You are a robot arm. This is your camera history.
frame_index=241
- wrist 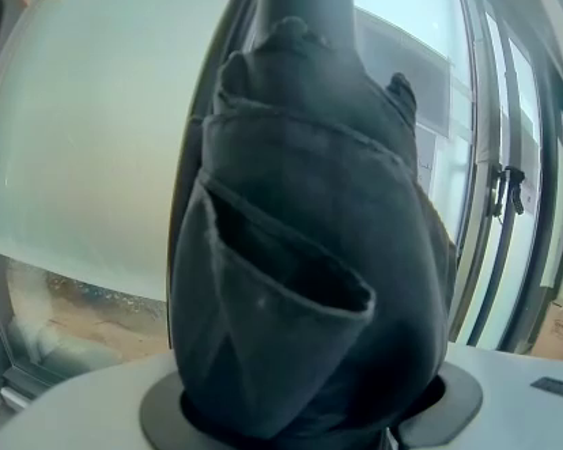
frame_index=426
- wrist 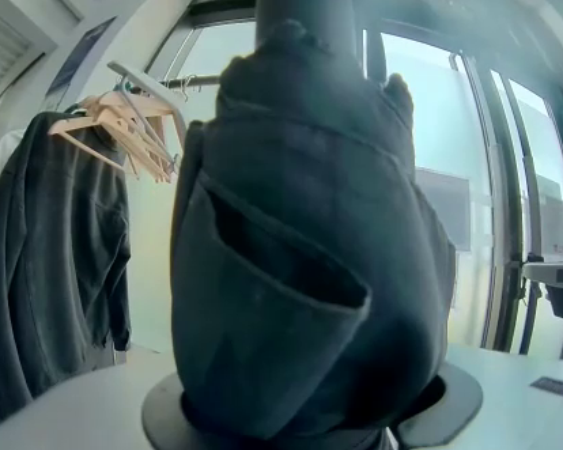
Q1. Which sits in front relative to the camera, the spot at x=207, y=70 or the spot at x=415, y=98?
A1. The spot at x=415, y=98.

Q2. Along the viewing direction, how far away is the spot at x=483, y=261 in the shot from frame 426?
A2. ~56.9 cm.

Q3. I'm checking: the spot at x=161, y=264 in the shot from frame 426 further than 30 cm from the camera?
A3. Yes.

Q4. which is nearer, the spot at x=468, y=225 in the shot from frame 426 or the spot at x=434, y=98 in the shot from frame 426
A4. The spot at x=468, y=225 in the shot from frame 426.

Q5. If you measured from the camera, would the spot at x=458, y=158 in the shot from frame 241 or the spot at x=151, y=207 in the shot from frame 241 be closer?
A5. The spot at x=151, y=207 in the shot from frame 241.

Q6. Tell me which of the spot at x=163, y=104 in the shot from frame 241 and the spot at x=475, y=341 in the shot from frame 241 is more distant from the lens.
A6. The spot at x=475, y=341 in the shot from frame 241.

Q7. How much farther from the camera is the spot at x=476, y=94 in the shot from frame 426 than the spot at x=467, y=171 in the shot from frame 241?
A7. 14.8 cm.

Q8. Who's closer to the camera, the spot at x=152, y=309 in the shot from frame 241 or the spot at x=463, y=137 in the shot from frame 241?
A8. The spot at x=463, y=137 in the shot from frame 241.

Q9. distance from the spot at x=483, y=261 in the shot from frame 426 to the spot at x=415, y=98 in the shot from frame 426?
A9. ~74.6 cm.

